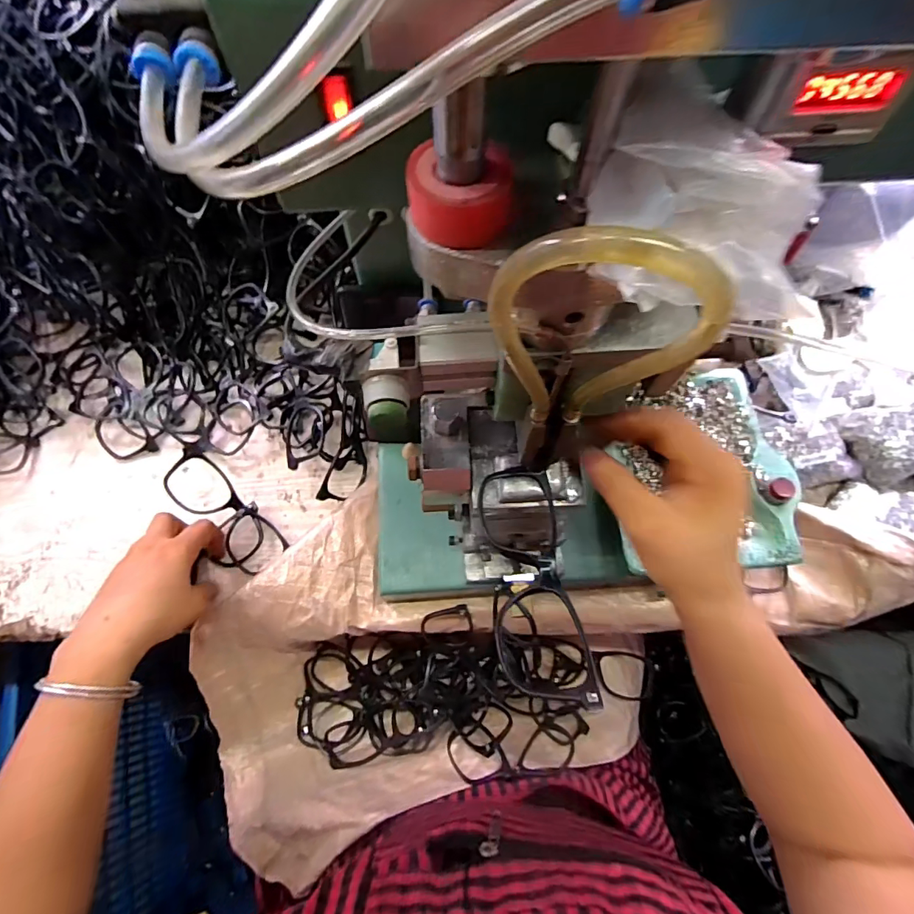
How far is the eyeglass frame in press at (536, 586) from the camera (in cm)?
27.2
